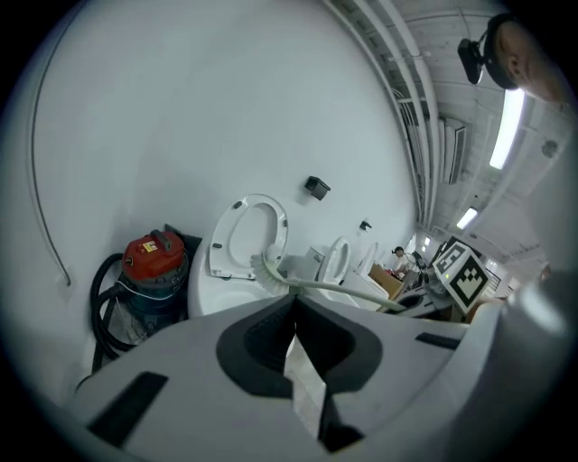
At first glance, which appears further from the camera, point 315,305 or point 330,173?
point 330,173

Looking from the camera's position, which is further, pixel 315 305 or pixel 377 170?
pixel 377 170

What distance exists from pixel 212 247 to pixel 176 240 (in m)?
0.264

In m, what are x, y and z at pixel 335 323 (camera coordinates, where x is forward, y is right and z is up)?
(0.065, 0.025, -0.052)

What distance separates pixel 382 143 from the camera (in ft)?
4.255

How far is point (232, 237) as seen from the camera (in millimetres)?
557

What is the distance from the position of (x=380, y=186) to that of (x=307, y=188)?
1277 millimetres

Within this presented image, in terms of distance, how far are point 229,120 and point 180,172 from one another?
0.401 meters

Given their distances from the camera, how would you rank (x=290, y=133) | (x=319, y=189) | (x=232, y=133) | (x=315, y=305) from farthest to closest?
(x=319, y=189) > (x=290, y=133) > (x=232, y=133) > (x=315, y=305)

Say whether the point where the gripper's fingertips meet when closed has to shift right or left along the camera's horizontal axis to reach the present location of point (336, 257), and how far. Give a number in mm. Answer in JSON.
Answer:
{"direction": "right", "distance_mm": 362}

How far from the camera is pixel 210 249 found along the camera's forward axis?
0.502 meters

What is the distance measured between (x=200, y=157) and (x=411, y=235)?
20.024 ft

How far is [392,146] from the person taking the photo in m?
1.419

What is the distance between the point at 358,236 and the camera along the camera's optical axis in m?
1.838

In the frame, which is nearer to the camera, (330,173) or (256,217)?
(256,217)

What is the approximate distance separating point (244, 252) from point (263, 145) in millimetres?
649

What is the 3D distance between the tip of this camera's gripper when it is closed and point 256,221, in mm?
561

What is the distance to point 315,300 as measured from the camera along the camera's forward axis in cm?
9.5

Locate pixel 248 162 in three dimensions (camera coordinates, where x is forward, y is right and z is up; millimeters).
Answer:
(769, -261, 414)

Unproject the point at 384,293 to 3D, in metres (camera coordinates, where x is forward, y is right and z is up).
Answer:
(1.584, 1.296, -0.891)

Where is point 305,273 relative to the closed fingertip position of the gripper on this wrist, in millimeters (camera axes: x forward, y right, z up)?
(1005, 114, -318)

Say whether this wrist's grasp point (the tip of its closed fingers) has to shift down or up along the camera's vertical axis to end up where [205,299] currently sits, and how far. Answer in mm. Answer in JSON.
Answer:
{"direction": "down", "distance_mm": 203}

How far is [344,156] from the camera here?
1.113 metres

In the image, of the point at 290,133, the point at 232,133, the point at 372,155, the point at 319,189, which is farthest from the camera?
the point at 372,155

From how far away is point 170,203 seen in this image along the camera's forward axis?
629mm

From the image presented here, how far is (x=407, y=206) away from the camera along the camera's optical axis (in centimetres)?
261.1

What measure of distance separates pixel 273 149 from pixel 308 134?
11.77 inches
